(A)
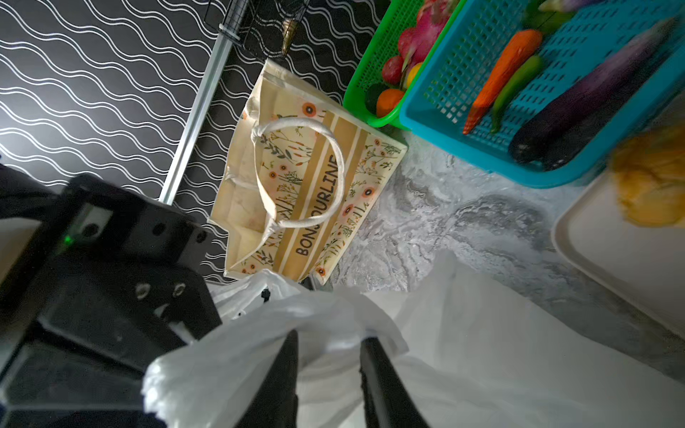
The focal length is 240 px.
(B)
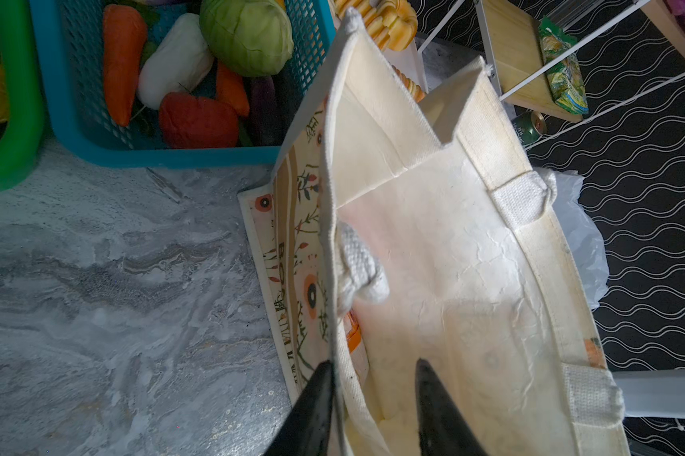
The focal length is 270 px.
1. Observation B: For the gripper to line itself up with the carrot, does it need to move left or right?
Left
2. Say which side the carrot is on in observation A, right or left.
Right
